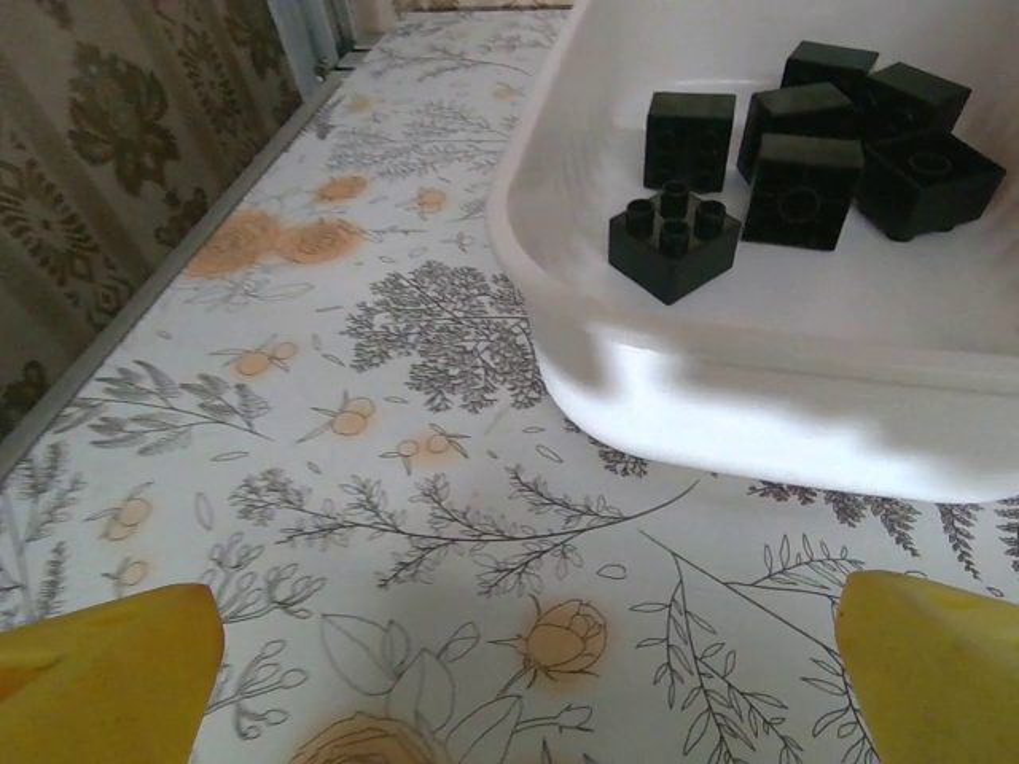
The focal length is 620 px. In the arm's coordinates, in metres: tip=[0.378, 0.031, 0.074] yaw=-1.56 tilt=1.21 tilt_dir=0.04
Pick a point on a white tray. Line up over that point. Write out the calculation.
White tray: pixel (854, 366)
Spot straight below the gripper: (546, 716)
Gap right in the image ≈ 0.060 m
Gap up in the image ≈ 0.037 m
Image right, in the arm's axes = (cos(yaw), sin(yaw)) = (cos(-1.56), sin(-1.56)) = (0.011, -1.000)
Image up, in the arm's axes = (-sin(yaw), cos(yaw)) = (1.000, 0.011)
Move = gap right * image right + gap up * image up = 0.060 * (0.011, -1.000) + 0.037 * (1.000, 0.011) = (0.038, -0.060) m
Target = tip + move = (0.378, 0.031) + (0.038, -0.060) = (0.416, -0.029) m
Length of the move = sqrt(0.038^2 + (-0.060)^2) = 0.071 m
Lined up to begin with (within 0.02 m)? 0.071 >= 0.02, so no
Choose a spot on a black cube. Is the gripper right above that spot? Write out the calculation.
Black cube: pixel (688, 136)
Spot straight below the gripper: (546, 716)
Gap right in the image ≈ 0.063 m
Gap up in the image ≈ 0.187 m
Image right, in the arm's axes = (cos(yaw), sin(yaw)) = (cos(-1.56), sin(-1.56)) = (0.011, -1.000)
Image up, in the arm's axes = (-sin(yaw), cos(yaw)) = (1.000, 0.011)
Move = gap right * image right + gap up * image up = 0.063 * (0.011, -1.000) + 0.187 * (1.000, 0.011) = (0.188, -0.061) m
Target = tip + move = (0.378, 0.031) + (0.188, -0.061) = (0.566, -0.030) m
Length of the move = sqrt(0.188^2 + (-0.061)^2) = 0.198 m
Lined up (within 0.02 m)? 0.198 >= 0.02, so no
